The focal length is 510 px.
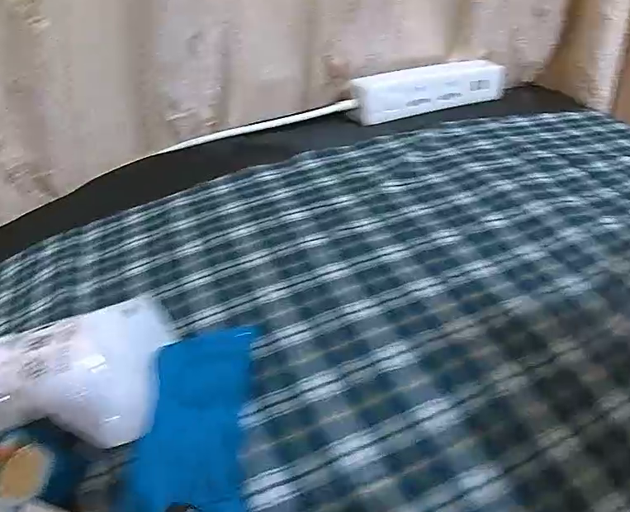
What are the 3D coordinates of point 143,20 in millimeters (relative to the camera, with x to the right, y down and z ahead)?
(-158, -212, 401)

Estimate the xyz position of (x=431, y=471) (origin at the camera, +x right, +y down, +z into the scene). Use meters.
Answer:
(0.043, 0.083, 0.179)

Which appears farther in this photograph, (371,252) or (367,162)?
(367,162)

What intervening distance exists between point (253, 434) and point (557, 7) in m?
0.594

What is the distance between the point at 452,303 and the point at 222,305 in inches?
5.01

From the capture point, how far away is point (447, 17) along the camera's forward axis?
50.9cm

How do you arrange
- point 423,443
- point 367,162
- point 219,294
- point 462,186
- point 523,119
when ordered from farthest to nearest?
point 523,119
point 367,162
point 462,186
point 219,294
point 423,443

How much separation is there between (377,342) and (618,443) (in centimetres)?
12.3

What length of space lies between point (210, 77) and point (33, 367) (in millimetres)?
339

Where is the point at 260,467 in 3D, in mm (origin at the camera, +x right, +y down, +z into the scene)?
(-24, 84, 193)

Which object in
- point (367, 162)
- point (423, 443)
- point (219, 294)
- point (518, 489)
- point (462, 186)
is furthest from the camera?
point (367, 162)

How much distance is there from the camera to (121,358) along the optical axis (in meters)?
0.206

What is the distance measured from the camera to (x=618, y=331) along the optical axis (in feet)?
0.742

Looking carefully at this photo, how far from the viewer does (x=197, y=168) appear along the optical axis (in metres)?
0.456

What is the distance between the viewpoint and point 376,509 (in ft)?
0.556

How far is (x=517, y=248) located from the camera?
11.77 inches

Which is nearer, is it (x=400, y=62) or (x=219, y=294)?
(x=219, y=294)

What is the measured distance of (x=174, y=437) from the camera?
0.609 feet

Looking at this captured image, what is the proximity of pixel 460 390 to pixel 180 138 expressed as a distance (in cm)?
38.1

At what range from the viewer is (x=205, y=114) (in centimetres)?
48.1

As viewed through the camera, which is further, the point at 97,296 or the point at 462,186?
the point at 462,186

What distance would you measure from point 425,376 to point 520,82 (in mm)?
511

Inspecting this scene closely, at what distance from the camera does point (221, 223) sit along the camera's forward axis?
1.204 ft
